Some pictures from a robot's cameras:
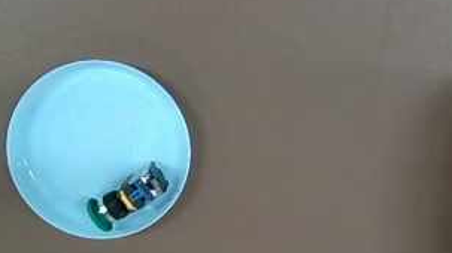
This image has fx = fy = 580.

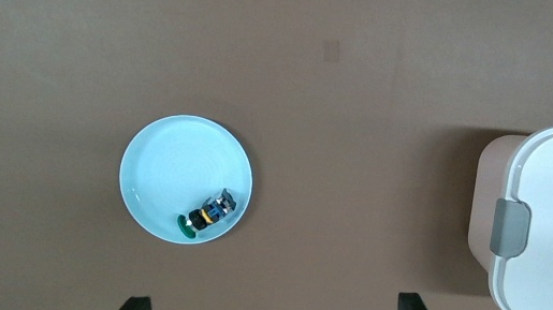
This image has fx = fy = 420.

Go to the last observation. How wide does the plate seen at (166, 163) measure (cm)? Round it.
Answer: 19 cm
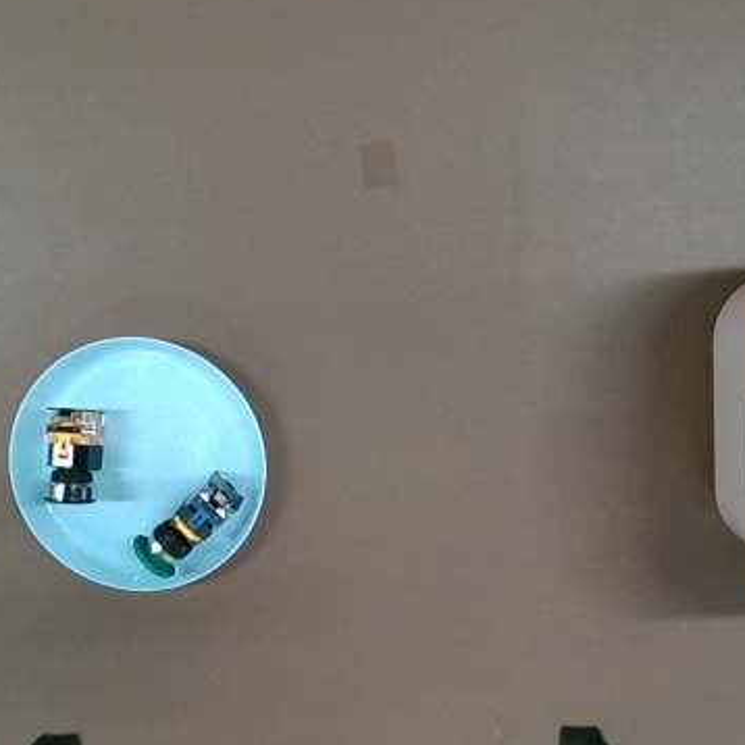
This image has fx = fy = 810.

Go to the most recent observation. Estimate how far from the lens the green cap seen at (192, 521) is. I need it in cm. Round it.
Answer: 56 cm
